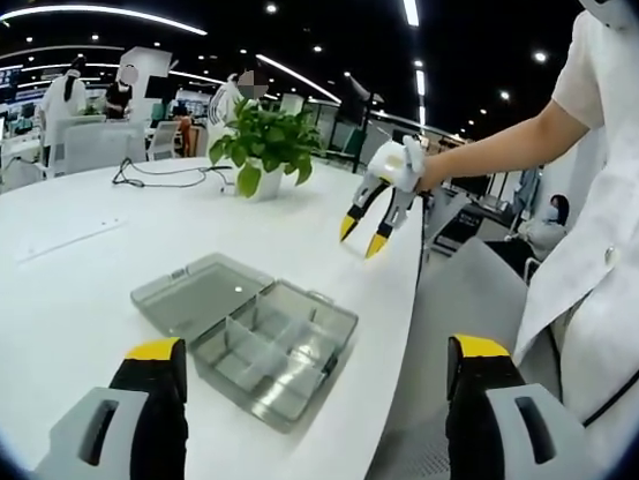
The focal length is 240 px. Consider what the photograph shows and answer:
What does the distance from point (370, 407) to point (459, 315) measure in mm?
176

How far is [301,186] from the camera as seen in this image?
1.023 metres

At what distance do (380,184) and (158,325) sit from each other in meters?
0.371

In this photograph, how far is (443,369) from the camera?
23.2 centimetres

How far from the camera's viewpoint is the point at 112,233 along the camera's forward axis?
1.153 feet

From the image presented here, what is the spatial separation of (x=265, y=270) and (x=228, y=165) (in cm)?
86.5

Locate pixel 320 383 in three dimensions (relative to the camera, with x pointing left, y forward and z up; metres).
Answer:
(-0.001, 0.184, -0.124)

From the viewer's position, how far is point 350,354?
0.278 m

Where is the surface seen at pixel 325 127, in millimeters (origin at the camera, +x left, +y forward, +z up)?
(-154, 5149, 2573)

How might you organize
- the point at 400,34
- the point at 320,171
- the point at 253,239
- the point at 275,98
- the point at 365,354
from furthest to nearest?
the point at 275,98 > the point at 400,34 > the point at 320,171 > the point at 253,239 > the point at 365,354

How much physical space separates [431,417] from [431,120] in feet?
20.652

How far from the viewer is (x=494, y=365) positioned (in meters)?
0.070

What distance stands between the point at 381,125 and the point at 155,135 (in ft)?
15.504

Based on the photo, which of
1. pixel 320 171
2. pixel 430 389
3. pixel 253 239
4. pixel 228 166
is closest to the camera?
pixel 430 389

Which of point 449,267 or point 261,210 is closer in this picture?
point 449,267

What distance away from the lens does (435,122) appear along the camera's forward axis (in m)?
5.008

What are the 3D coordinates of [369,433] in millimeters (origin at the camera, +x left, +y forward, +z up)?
(-51, 181, -192)

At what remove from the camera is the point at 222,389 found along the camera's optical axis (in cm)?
17.9

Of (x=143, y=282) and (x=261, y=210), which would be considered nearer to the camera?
(x=143, y=282)

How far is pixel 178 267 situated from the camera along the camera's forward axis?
0.340 metres

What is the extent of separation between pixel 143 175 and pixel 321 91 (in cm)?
548.0

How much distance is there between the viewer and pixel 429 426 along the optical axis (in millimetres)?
169

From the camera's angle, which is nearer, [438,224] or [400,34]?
[438,224]
